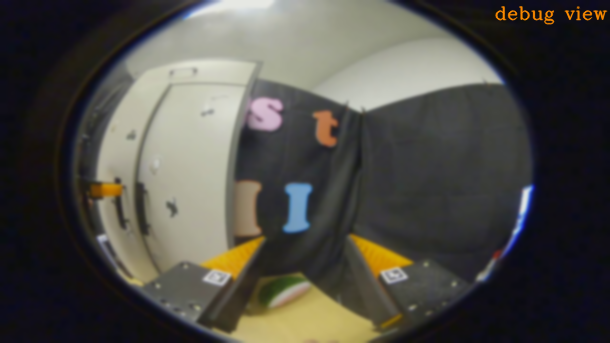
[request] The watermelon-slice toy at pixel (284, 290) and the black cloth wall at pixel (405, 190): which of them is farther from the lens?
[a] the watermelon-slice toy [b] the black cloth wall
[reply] b
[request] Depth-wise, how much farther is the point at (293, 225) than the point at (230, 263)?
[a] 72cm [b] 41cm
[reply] a
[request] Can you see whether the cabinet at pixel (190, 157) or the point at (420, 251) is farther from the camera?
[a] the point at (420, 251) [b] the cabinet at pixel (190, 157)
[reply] a
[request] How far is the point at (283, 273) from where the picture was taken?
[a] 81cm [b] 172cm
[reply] a
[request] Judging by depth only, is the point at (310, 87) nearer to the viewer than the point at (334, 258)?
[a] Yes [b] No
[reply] b
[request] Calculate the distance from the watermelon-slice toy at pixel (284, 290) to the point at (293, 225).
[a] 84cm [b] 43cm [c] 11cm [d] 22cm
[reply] b
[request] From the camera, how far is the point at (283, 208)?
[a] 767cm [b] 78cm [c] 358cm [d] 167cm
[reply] b
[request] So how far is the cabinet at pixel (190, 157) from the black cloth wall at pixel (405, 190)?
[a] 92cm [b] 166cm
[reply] a
